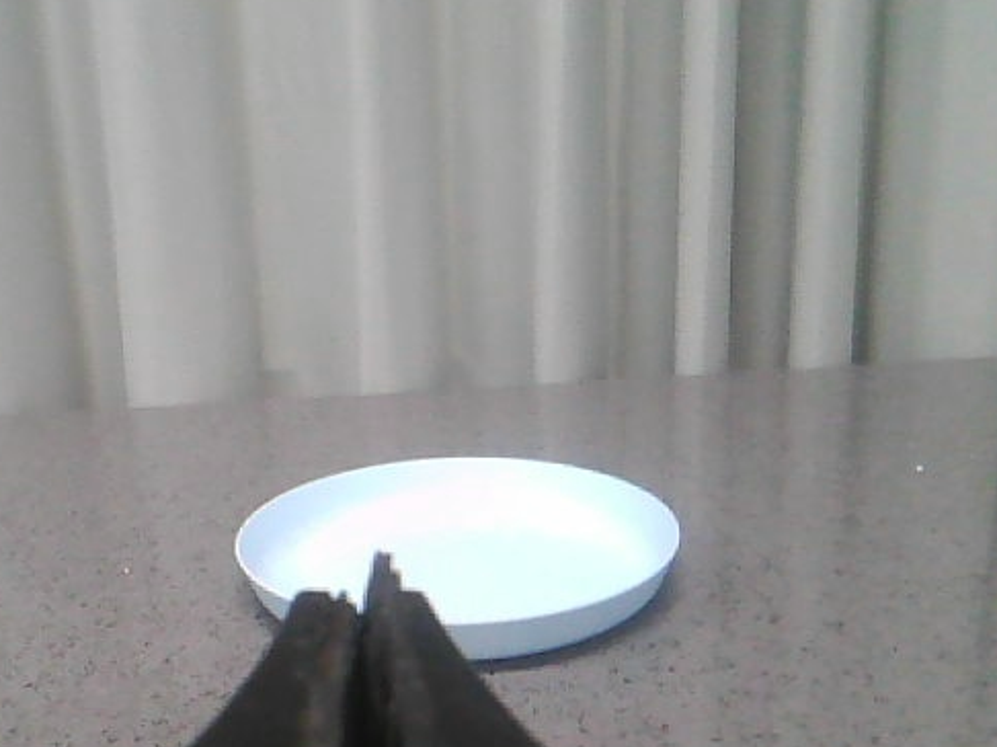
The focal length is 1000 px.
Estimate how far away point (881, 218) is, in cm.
75.5
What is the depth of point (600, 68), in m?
0.701
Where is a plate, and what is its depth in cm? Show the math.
Location: (534, 555)
Endpoints: (236, 558), (673, 558)
Span in pixels = 673 - 236 = 437 px
Physical span: about 17.5 cm
Distance from the camera = focal length * physical span / span in pixels = 1000 * 17.5 / 437 = 40.0 cm
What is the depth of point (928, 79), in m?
0.717
